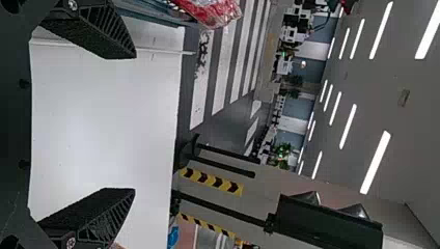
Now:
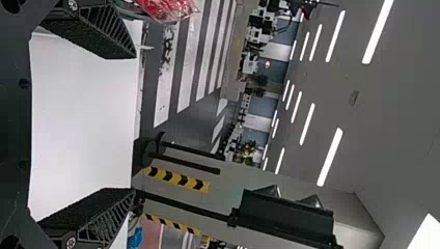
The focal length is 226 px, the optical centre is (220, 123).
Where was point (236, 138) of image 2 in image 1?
[270, 140]
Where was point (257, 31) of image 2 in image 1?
[292, 30]
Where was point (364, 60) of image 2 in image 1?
[418, 55]
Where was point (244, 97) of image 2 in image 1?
[278, 98]
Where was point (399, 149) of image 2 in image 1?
out of view
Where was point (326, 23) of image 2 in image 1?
[370, 17]
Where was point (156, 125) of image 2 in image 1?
[192, 127]
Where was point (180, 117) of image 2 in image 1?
[214, 120]
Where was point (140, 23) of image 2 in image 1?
[182, 29]
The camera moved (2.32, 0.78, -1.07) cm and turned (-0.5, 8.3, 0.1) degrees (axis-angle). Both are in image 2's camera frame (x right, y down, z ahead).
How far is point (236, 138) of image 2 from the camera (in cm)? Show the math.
Match in image 1: (270, 140)
Lens distortion: small
Corrected for the turn = (270, 140) rotated by (0.5, -8.3, -0.1) degrees = (237, 138)
Parallax in x = 237 - 236 = 1 px, too small to triangulate
Depth ≈ 1177.1 cm
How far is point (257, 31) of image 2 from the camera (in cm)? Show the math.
Match in image 1: (292, 30)
Lens distortion: small
Corrected for the turn = (292, 30) rotated by (0.5, -8.3, -0.1) degrees = (257, 31)
Parallax in x = 257 - 257 = 0 px, too small to triangulate
Depth ≈ 865.4 cm
